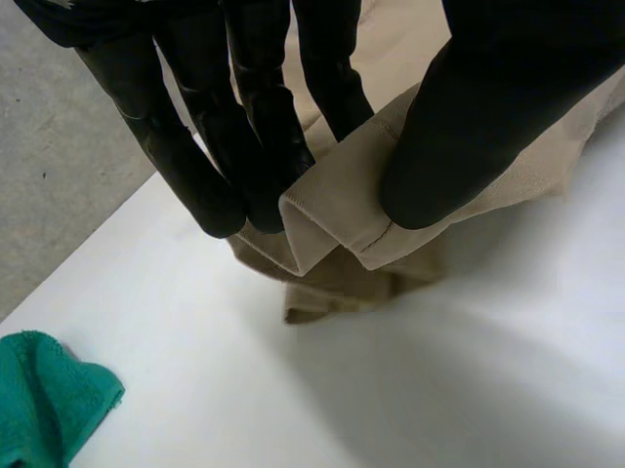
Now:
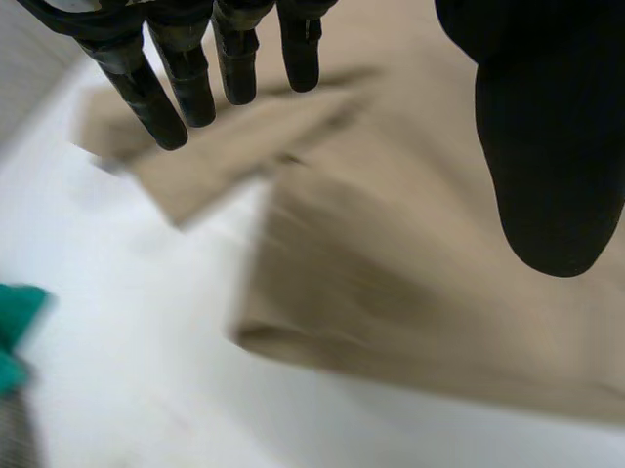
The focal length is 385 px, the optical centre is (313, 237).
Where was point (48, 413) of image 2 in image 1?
out of view
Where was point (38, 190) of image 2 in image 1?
[138, 249]
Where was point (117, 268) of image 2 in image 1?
[210, 370]
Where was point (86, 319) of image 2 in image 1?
[157, 440]
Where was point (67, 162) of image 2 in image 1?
[173, 221]
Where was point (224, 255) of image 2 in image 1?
[378, 387]
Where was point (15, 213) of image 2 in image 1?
[110, 272]
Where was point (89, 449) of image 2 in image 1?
out of view
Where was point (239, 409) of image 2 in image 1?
out of view
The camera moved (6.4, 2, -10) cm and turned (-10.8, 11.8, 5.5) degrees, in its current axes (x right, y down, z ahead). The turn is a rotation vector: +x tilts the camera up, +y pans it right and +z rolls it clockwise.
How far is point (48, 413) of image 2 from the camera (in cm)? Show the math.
Same point in image 1: out of view, so can't triangulate
Depth ≈ 29.1 cm
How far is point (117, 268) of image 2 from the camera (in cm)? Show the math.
Same point in image 1: (210, 370)
Lens distortion: small
Corrected for the turn = (210, 370) rotated by (10.8, -11.8, -5.5) degrees = (137, 313)
Shift in y = 313 − 268 = 45 px
Pixels from centre = 313 − 237 = 76 px
Depth = (focal length × move down − pixels from centre × move ahead) ÷ shift = (385 × 2 − 76 × (-10)) ÷ 45 = (770 − (-760)) ÷ 45 = 1530 ÷ 45 = 34.0 cm
